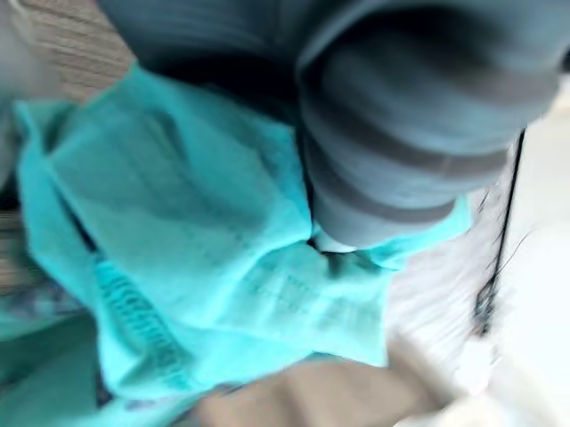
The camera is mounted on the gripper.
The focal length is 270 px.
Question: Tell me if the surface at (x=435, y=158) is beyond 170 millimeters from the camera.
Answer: No

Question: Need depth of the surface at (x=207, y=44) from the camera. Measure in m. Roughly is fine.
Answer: About 0.07 meters

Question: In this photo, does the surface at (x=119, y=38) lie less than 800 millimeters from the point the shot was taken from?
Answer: Yes

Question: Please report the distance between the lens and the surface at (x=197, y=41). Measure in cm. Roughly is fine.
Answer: About 7 centimeters

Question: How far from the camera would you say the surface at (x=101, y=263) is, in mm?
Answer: About 91 millimeters

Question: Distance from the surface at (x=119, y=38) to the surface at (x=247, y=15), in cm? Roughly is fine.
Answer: About 56 centimeters

